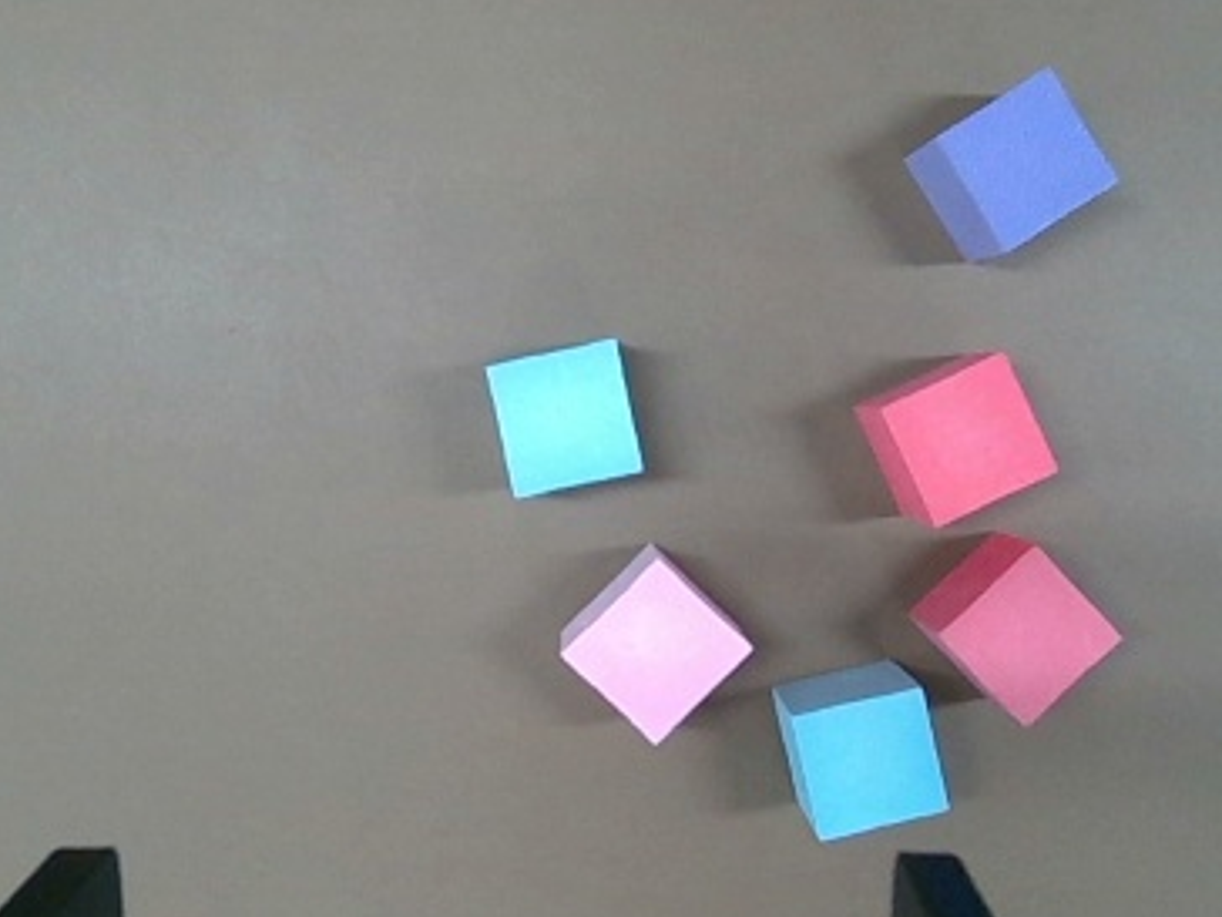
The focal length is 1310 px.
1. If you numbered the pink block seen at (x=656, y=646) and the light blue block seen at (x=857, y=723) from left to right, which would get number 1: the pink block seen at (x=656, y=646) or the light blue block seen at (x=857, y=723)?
the pink block
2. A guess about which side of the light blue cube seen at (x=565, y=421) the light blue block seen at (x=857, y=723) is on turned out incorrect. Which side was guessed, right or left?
left
